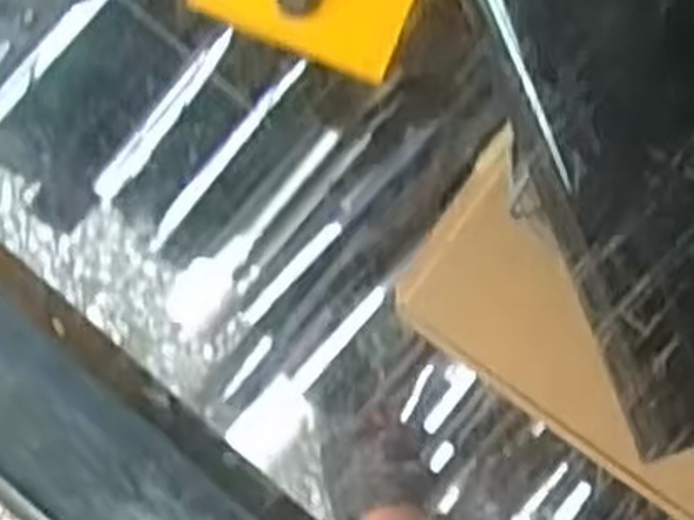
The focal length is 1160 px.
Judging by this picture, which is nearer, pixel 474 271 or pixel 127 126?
pixel 474 271

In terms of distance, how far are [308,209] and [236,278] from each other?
0.075m

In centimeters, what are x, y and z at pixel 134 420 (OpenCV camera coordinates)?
(-4.4, 3.3, 24.8)

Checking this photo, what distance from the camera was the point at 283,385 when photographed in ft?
2.796

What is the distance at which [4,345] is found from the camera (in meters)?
0.248

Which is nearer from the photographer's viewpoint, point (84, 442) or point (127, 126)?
point (84, 442)

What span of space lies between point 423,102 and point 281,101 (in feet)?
0.357

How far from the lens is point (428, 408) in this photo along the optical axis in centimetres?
88.6

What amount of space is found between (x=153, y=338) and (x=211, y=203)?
250mm

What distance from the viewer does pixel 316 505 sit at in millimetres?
1092

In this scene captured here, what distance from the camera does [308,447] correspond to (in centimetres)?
110.2

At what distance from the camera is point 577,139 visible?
69.4cm

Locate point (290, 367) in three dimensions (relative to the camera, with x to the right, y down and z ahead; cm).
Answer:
(-4.1, 7.8, 86.2)

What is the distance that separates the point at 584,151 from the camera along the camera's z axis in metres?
0.699

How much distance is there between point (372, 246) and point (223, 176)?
130 millimetres

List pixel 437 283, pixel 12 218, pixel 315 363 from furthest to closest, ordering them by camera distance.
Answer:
pixel 12 218
pixel 315 363
pixel 437 283

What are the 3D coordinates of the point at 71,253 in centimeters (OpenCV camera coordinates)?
(-25.6, -0.7, 109.8)

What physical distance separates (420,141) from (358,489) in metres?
0.365

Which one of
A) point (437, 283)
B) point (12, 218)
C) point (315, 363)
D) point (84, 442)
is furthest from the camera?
point (12, 218)

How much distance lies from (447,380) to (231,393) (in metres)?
0.169

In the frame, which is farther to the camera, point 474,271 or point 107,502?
point 474,271

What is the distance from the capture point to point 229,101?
883 mm

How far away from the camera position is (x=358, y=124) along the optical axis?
86.5cm
